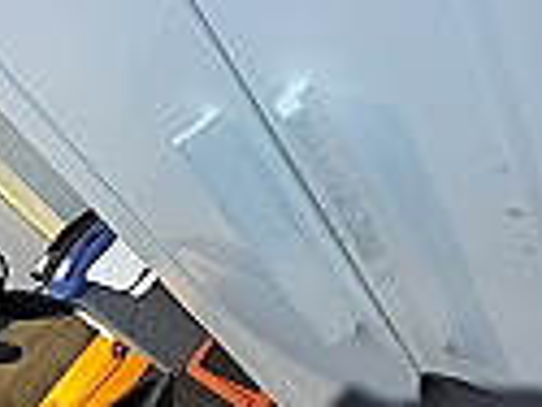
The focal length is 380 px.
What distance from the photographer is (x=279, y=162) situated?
222mm

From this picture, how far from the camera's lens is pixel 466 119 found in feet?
0.499

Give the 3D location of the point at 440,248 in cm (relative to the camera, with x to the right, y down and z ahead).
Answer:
(8.8, 2.4, 20.9)

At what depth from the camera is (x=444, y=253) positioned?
209mm

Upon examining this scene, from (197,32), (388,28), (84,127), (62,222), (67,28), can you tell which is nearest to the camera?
(388,28)

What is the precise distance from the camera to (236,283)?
40.9cm

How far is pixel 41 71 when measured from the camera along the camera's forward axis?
1.029ft

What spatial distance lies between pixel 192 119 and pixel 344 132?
10.4 centimetres

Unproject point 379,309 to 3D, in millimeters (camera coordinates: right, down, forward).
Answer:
(77, 76, 278)

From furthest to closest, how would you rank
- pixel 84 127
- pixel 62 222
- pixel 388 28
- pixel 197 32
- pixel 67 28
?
pixel 62 222 → pixel 84 127 → pixel 67 28 → pixel 197 32 → pixel 388 28

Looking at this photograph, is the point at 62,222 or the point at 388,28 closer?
the point at 388,28

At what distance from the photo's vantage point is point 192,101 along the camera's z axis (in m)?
0.229

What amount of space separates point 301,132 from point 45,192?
1724 millimetres

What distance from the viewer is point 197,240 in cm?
38.3

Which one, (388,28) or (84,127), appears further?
(84,127)

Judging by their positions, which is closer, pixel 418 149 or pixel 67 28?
pixel 418 149

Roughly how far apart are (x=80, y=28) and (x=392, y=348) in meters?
0.328

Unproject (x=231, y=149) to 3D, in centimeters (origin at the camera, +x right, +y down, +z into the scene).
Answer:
(-2.4, -3.3, 22.8)

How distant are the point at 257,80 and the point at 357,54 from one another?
0.055 meters

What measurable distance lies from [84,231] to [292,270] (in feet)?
4.697

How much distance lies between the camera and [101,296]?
4.310ft

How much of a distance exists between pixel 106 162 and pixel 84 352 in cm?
197.4

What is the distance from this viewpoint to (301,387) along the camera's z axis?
571 millimetres
